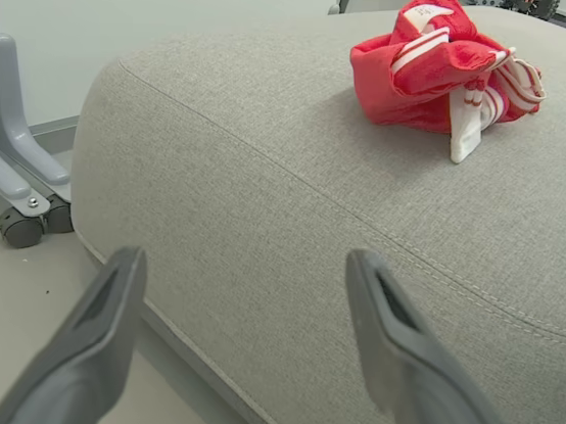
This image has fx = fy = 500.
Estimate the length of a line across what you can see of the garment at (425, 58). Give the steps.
Physical span: about 11.0 cm
Edge pixels: (396, 21), (481, 129)
Span in the image = sqrt((481 - 396)^2 + (129 - 21)^2) = 137 px
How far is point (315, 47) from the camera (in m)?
0.54
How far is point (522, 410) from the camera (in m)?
0.31
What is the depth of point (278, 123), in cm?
41.7
